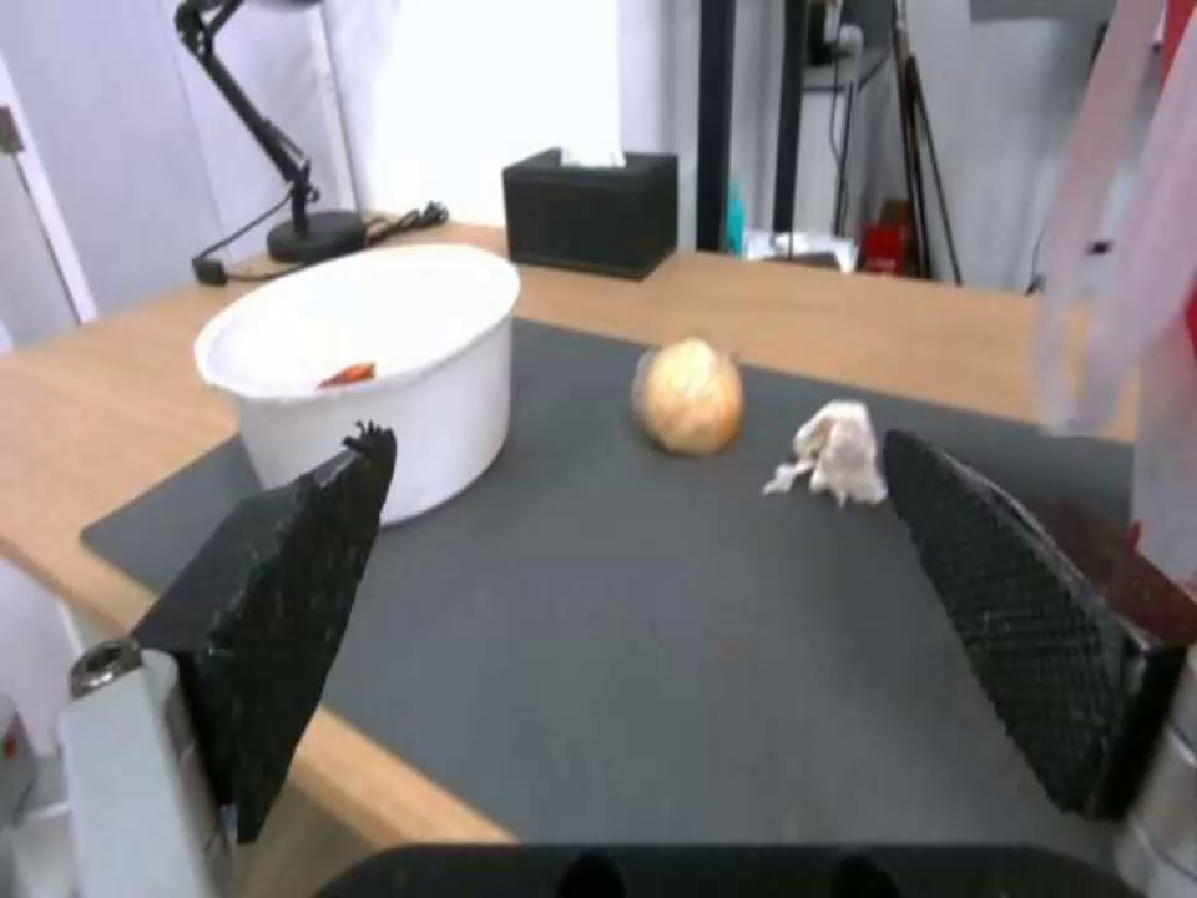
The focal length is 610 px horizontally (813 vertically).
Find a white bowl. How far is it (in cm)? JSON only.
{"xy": [422, 313], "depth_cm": 55.3}
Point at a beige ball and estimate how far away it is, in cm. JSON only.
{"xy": [687, 391], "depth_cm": 44.5}
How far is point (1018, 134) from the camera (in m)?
2.54
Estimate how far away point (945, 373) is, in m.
0.54
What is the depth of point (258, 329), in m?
0.48
